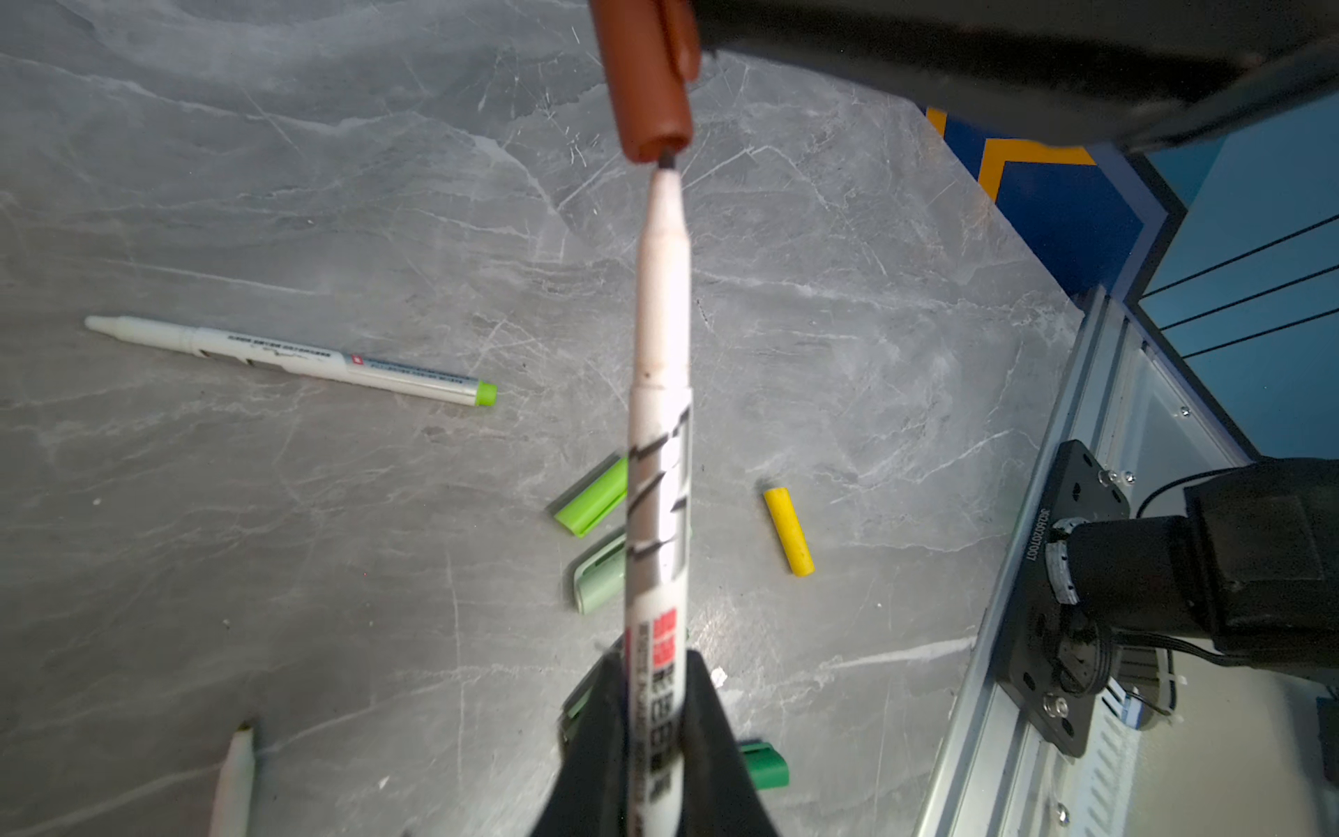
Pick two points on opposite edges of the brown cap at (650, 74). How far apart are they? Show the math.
True span ≈ 1.3 cm
Opposite edges: (608, 84), (699, 64)
Apparent span = √((699 - 608)² + (84 - 64)²) = 93 px
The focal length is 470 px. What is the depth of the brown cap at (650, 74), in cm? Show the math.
Distance = focal length × true span / apparent span = 470 × 1.3 / 93 = 6.6 cm
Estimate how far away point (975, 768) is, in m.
0.250
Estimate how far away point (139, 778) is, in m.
0.134
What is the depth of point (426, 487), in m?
0.184
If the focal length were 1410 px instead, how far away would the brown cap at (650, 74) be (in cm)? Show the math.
Distance = focal length × true span / apparent span = 1410 × 1.3 / 93 = 19.7 cm
